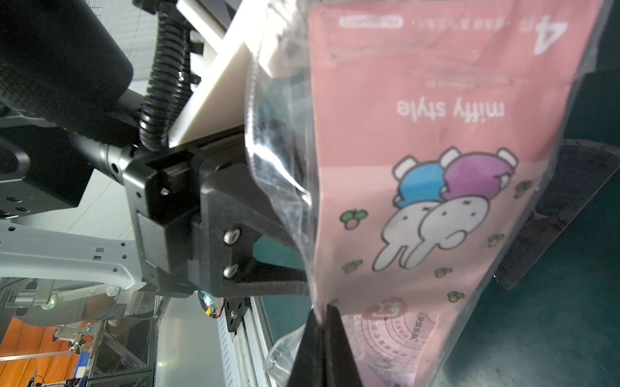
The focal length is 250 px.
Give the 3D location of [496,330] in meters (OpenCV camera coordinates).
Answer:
(0.123, 0.084, 0.163)

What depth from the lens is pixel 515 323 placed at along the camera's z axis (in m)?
0.16

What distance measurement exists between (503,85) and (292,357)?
333mm

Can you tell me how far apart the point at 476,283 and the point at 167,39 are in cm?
15.2

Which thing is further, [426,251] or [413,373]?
[413,373]

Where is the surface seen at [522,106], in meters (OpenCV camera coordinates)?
(0.055, -0.021, 0.062)

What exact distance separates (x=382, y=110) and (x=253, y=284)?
0.10 meters

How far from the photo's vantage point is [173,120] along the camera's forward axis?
0.11 meters

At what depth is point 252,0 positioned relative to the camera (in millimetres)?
78

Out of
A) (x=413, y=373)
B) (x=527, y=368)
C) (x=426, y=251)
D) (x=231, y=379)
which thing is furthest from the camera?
(x=231, y=379)

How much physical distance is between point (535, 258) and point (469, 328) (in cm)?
6.2

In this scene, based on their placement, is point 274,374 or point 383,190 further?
point 274,374

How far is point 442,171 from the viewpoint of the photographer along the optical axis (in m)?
0.07

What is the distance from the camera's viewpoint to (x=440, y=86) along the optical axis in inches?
2.34

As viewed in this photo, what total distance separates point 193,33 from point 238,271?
10.2 cm

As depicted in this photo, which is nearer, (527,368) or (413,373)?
(413,373)

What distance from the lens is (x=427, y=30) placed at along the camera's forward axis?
5.5 cm

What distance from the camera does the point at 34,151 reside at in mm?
135

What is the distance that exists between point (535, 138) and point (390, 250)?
0.05 metres

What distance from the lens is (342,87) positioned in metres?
0.06

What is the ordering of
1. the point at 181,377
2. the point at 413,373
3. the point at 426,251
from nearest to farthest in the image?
the point at 426,251 < the point at 413,373 < the point at 181,377

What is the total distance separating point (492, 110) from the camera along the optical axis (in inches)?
2.42

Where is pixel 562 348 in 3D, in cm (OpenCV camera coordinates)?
(14.3, 8.2, 13.9)
